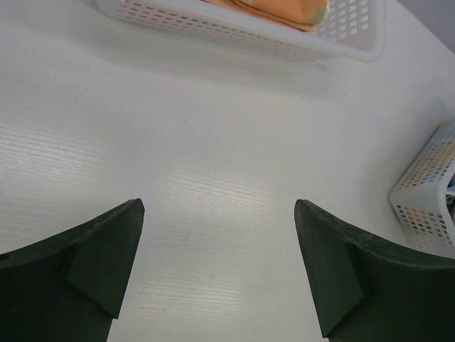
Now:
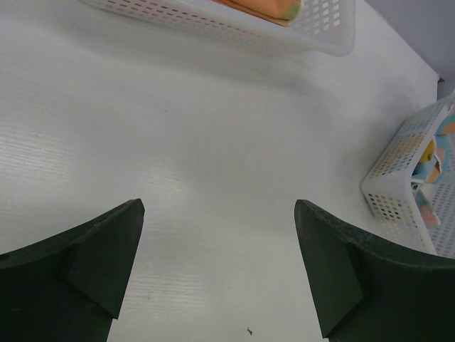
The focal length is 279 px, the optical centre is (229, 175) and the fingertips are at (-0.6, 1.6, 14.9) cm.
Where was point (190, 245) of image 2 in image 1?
[206, 249]
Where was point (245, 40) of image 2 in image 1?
[266, 47]
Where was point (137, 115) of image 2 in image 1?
[155, 121]
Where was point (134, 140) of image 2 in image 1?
[151, 143]
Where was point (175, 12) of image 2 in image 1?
[195, 22]
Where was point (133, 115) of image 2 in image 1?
[150, 121]
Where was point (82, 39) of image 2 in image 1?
[103, 50]
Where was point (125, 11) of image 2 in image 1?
[145, 22]
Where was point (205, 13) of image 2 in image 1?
[224, 23]
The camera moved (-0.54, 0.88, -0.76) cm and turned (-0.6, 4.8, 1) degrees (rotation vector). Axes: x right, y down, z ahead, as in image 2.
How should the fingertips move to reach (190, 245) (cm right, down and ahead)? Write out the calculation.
Same point in image 1: (206, 249)
Lens distortion: small
Corrected for the turn = (206, 249) rotated by (0.6, -4.8, -1) degrees = (184, 247)
Parallax in x = 184 − 190 = -6 px, too small to triangulate
Depth ≈ 32.6 cm
Right of the camera = (x − centre x) × depth / focal length = (190 − 229) × 32.6 / 279 = -4.6 cm
Down from the camera = (y − centre y) × depth / focal length = (245 − 175) × 32.6 / 279 = 8.2 cm
Offset = (right, down, depth) − fingertips = (-4.6, 8.2, 32.6) − (-0.6, 1.6, 14.9) = (-4.0, 6.6, 17.7) cm
Between the fingers? no
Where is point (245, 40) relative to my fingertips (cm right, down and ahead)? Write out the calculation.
Same point in image 1: (266, 47)
Lens distortion: small
Corrected for the turn = (266, 47) rotated by (0.6, -4.8, -1) degrees = (240, 44)
Parallax in x = 240 − 245 = -5 px, too small to triangulate
Depth ≈ 34.3 cm
Right of the camera = (x − centre x) × depth / focal length = (245 − 229) × 34.3 / 279 = 2.0 cm
Down from the camera = (y − centre y) × depth / focal length = (40 − 175) × 34.3 / 279 = -16.6 cm
Offset = (right, down, depth) − fingertips = (2.0, -16.6, 34.3) − (-0.6, 1.6, 14.9) = (2.6, -18.2, 19.4) cm
Between the fingers? no
